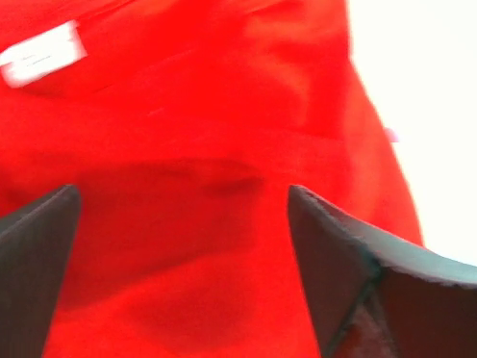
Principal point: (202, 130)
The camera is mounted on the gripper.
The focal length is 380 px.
Using the camera axes x forward, y right, z up, what are the x, y, z coordinates of the small white neck label in centimeters?
Answer:
(15.1, -6.5, 3.0)
